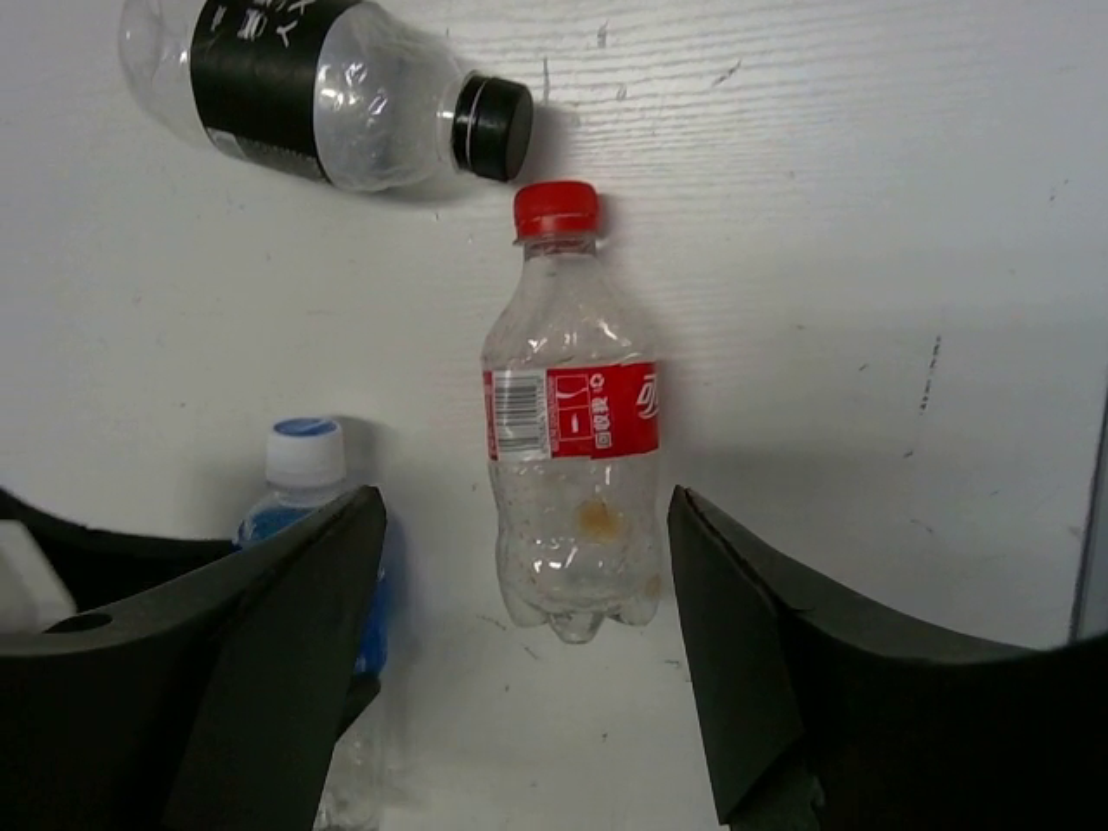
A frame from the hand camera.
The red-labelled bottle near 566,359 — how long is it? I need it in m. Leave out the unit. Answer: 0.160
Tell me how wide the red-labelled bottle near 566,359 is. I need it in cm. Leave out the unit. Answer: 5.8
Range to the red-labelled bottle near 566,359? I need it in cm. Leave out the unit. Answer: 22.9
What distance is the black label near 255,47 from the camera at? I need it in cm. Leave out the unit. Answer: 20.6
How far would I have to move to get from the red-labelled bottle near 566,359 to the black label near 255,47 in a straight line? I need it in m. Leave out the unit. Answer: 0.136
